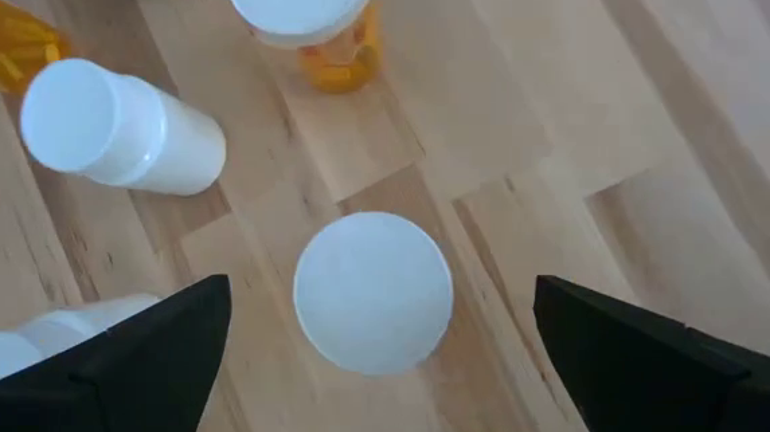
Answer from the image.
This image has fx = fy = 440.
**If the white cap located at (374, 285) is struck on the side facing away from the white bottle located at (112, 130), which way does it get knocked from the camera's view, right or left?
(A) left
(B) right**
A

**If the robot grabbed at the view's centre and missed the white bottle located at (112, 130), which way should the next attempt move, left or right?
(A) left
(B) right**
A

